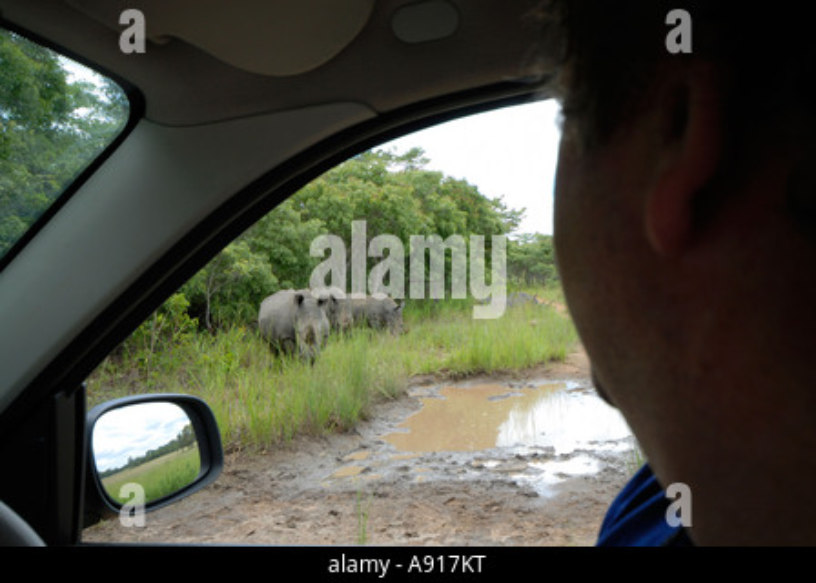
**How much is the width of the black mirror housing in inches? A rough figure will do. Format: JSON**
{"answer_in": 7}

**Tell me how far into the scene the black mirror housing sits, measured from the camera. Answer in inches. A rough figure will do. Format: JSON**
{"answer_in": 47}

